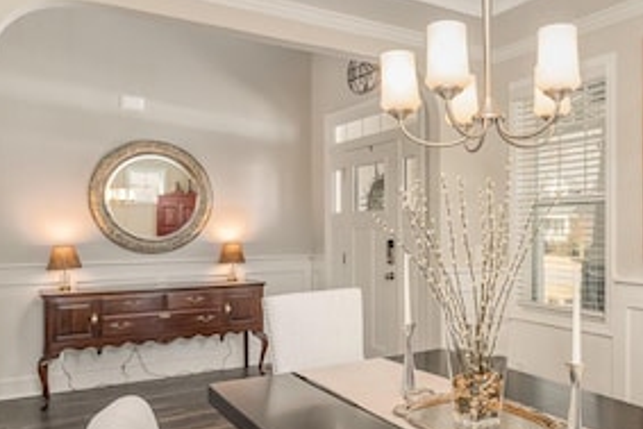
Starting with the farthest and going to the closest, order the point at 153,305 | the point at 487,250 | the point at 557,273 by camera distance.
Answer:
the point at 153,305 > the point at 557,273 > the point at 487,250

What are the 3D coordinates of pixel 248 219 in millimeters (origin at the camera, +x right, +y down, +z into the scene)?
(-619, 54, 6126)

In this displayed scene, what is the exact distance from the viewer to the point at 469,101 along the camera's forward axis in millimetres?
2134

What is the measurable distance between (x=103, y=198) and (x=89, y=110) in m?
0.73

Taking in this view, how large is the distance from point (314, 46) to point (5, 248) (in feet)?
10.1

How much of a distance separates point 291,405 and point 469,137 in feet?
3.51

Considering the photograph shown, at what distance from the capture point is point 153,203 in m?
5.72

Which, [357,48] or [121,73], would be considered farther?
[121,73]

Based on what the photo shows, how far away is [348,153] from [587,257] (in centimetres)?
288

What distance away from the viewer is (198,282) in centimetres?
581

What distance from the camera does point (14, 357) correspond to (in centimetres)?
529

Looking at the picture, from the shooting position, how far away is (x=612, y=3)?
3.17 m

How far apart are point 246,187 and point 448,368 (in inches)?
156

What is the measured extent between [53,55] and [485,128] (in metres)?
4.48

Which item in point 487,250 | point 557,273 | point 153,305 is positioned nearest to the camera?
point 487,250

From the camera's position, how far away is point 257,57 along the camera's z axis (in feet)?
20.3

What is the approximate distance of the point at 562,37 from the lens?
1723mm

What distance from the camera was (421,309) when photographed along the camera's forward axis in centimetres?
449

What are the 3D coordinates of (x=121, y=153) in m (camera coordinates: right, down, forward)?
(-1.57, -0.49, 5.61)

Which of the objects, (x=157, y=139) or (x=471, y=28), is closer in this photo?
(x=471, y=28)

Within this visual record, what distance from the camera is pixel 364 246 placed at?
5.68 m

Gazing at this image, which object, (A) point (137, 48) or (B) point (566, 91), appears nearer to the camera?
(B) point (566, 91)

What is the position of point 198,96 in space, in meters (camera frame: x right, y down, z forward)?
(-1.02, -1.04, 5.94)
